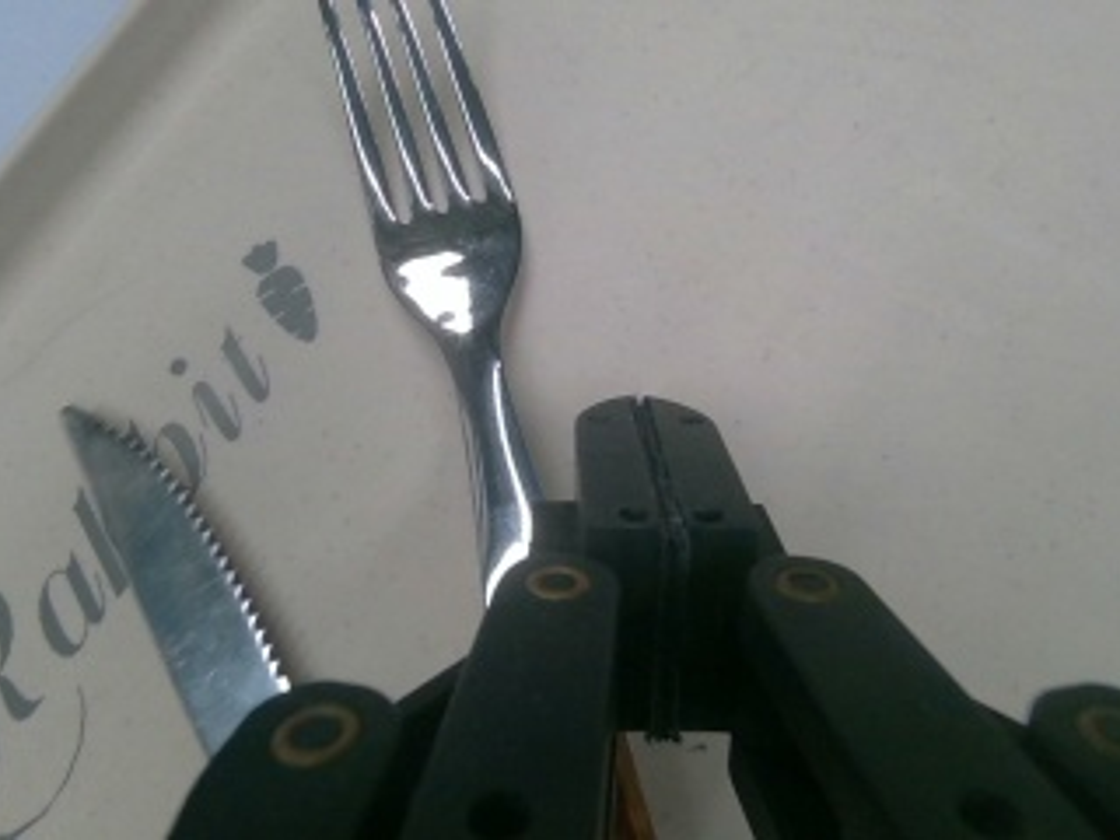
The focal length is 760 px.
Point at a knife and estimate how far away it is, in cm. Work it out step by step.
Position in the image: (222, 663)
Edges: (136, 582), (219, 545)
Size in the image = √((219 - 136)² + (582 - 545)²) = 91 px
Actual size ≈ 1.5 cm
Depth = focal length · actual size / size in the image = 760 · 1.5 / 91 = 12.5 cm
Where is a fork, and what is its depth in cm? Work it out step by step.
Position in the image: (442, 222)
Edges: (399, 302), (515, 275)
Size in the image = √((515 - 399)² + (302 - 275)²) = 119 px
Actual size ≈ 2.0 cm
Depth = focal length · actual size / size in the image = 760 · 2.0 / 119 = 12.8 cm
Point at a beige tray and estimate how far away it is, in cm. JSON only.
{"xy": [911, 236], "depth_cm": 12.3}
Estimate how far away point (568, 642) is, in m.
0.064
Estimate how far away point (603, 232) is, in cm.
12.7
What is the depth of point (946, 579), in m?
0.112
